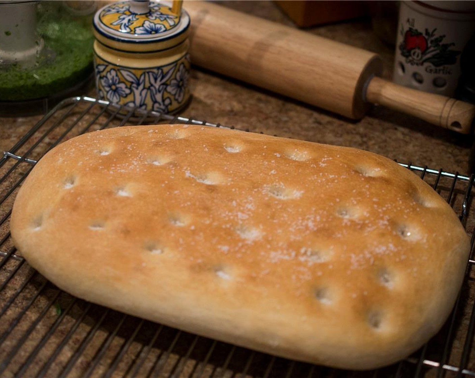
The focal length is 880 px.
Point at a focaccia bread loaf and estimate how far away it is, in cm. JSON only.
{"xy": [247, 238], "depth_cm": 62.0}
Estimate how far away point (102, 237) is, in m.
0.624
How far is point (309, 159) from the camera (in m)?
0.684
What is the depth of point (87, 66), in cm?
89.4
